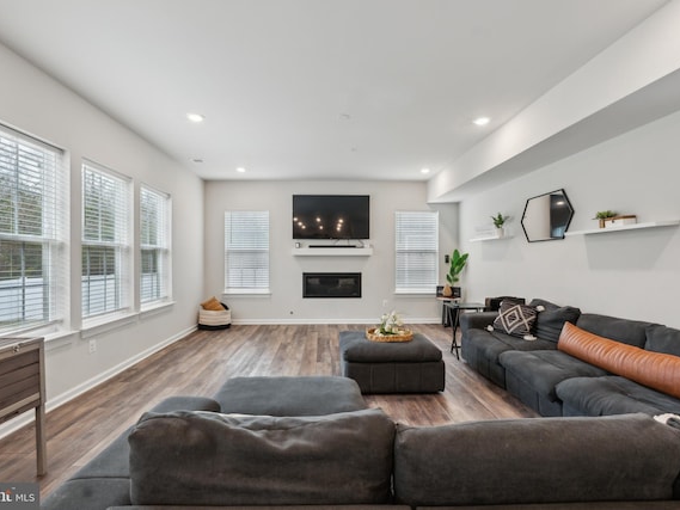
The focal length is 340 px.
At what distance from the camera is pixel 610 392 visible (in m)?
2.21

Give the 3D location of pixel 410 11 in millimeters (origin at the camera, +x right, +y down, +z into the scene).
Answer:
(430, -1490, 2097)

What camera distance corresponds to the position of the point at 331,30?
2277 millimetres

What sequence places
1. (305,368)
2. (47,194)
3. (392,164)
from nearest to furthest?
(47,194) < (305,368) < (392,164)

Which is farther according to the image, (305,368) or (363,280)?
(363,280)

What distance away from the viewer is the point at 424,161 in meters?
5.34

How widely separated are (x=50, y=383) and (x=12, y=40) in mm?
2662

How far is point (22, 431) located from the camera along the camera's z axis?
254 centimetres

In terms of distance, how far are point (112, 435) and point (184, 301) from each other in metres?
3.35

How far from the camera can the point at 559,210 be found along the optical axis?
382 centimetres

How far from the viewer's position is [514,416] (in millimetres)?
2769

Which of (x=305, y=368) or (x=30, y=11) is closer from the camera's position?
(x=30, y=11)

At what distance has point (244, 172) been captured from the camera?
5930 mm

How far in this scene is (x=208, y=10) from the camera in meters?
2.09

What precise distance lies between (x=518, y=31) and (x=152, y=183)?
173 inches

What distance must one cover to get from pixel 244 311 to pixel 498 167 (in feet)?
16.3

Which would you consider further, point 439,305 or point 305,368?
point 439,305

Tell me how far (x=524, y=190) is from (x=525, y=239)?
25.4 inches

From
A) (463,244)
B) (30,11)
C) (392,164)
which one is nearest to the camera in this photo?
(30,11)

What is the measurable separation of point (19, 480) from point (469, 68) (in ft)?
13.4

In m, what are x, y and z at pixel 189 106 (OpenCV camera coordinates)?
(-1.50, -1.47, 3.40)

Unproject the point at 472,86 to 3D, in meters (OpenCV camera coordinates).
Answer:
(1.16, -1.47, 2.99)

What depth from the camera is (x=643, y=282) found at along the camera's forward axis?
284cm
